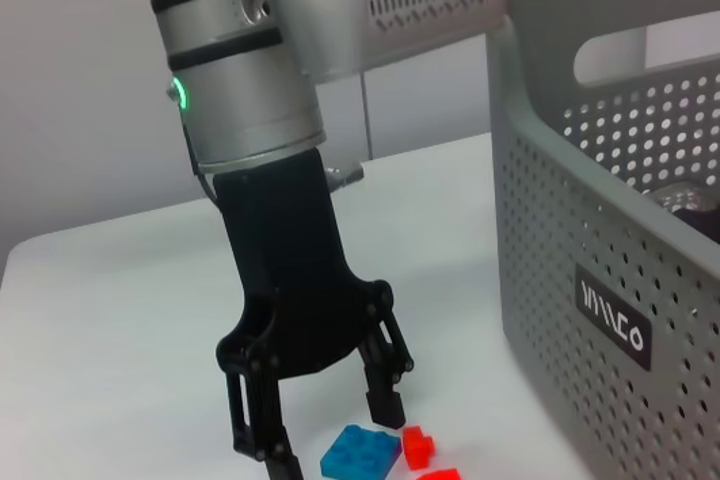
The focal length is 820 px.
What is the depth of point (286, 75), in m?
0.32
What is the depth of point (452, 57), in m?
0.75
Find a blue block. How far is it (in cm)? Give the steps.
Position in the image: (360, 458)
Edges: (331, 448), (392, 465)
Apparent span = √((392 - 331)² + (465 - 448)²) = 63 px
Actual span ≈ 3.3 cm
Distance = focal length · actual span / apparent span = 820 · 3.3 / 63 = 43.0 cm
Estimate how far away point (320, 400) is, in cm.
47.2
